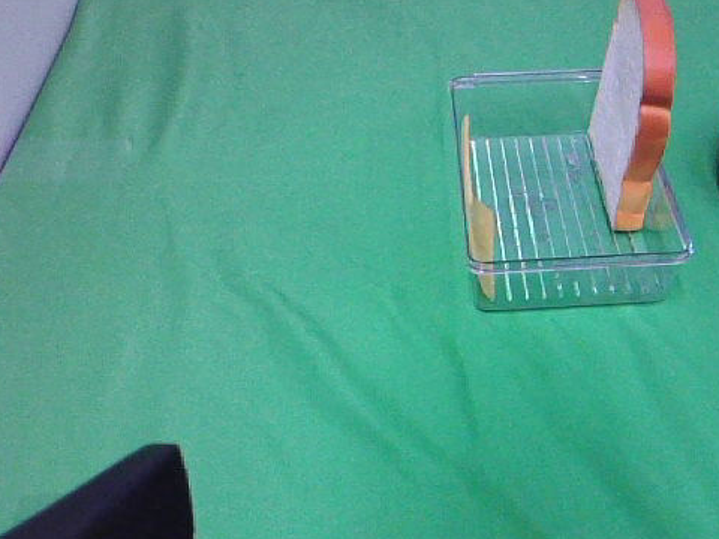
Along the gripper's own axes, the bread slice seen at <634, 93> is offset from the fingertips by 4.1 inches to the right, 1.1 inches up and 14.0 inches forward.
